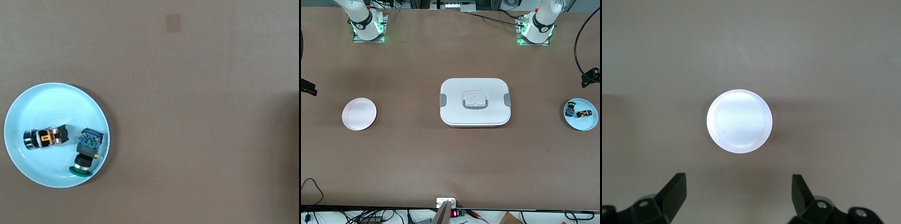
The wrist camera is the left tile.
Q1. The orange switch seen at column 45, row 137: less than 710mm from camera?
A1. yes

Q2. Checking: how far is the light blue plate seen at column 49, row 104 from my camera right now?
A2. The depth is 565mm.

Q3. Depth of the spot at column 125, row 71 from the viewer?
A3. About 548mm from the camera.

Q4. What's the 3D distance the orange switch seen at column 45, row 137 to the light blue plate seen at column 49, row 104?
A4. Around 64mm, point to point.

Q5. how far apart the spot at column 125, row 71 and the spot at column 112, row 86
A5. Roughly 33mm.

